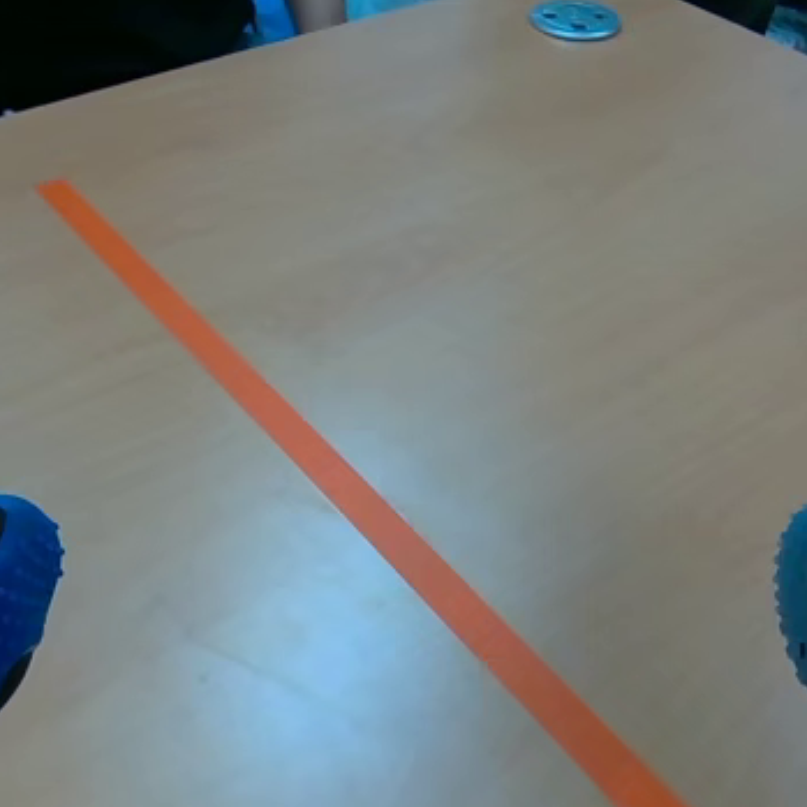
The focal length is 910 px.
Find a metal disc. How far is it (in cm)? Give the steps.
Position in the image: (574, 19)
Endpoints: (530, 19), (620, 19)
Size in the image = 620 - 530 = 90 px
True size ≈ 7.4 cm
Depth = focal length × true size / size in the image = 910 × 7.4 / 90 = 74.8 cm
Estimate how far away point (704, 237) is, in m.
0.539
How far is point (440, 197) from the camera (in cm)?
55.3
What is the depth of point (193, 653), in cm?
34.7
